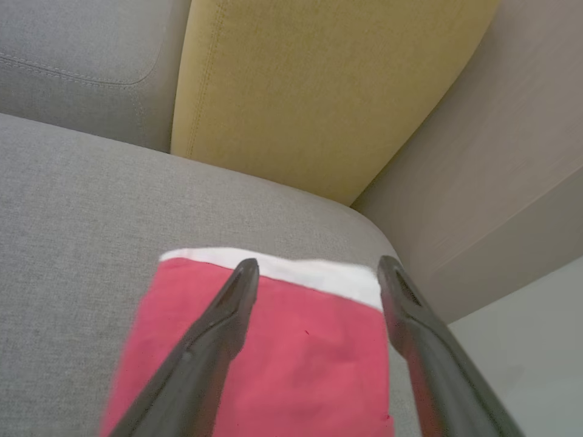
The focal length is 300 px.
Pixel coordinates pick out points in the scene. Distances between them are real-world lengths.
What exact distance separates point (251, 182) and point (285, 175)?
105mm

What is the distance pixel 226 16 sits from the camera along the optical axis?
0.313 m

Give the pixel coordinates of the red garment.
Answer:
(313, 364)

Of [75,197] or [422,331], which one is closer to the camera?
[422,331]

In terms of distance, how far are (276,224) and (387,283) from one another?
22.3 cm

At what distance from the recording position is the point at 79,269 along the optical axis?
196mm

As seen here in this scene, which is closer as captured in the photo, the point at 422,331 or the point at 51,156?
the point at 422,331

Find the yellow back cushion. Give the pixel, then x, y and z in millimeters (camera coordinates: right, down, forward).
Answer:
[319,91], at (33, -145, 351)

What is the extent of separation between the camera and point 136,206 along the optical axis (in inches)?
9.77

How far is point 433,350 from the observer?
2.62 inches

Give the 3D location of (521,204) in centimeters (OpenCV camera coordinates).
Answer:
(25.5, -1.7, 31.3)

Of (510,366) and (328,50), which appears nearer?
(328,50)

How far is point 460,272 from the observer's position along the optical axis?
0.408m

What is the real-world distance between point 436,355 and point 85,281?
20.7 centimetres

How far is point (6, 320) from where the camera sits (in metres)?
0.161

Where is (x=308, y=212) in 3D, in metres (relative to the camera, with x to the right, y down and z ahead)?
(0.020, -0.006, 0.349)

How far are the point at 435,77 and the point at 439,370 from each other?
0.380 m

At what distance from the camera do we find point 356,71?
337 mm

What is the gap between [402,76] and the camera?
1.139 feet
